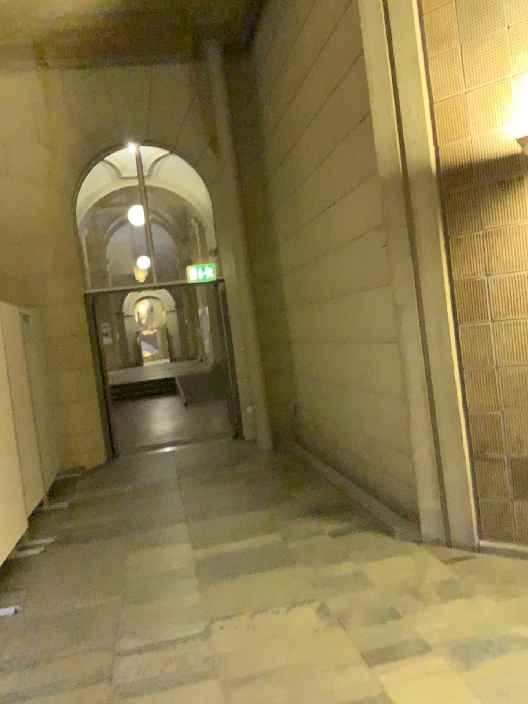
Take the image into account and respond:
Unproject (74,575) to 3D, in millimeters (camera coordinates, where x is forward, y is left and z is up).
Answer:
(3787, 1215, -1485)

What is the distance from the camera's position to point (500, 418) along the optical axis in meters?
3.26

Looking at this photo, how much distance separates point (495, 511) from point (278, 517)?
1718 mm

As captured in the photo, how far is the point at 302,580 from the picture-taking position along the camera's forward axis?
131 inches

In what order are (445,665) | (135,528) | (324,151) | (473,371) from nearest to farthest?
(445,665), (473,371), (135,528), (324,151)

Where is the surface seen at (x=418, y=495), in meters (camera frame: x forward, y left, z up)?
(3.62, -0.96, -0.93)

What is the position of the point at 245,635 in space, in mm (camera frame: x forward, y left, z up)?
(2789, 85, -1381)

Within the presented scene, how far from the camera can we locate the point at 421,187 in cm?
339

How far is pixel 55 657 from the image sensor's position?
9.11 ft

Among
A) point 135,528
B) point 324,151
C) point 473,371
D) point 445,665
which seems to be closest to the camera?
point 445,665

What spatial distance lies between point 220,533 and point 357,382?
1.66 m

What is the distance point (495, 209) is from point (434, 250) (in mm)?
391

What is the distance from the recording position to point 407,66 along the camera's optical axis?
3361mm

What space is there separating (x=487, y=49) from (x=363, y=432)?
9.53 ft

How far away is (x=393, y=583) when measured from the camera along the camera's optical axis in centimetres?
315

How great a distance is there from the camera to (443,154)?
3326mm

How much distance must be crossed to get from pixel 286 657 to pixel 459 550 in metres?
1.39

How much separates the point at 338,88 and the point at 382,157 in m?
1.37

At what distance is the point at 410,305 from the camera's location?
3.52m

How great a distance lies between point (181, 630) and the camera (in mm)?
2918

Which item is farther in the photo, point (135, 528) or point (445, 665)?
point (135, 528)
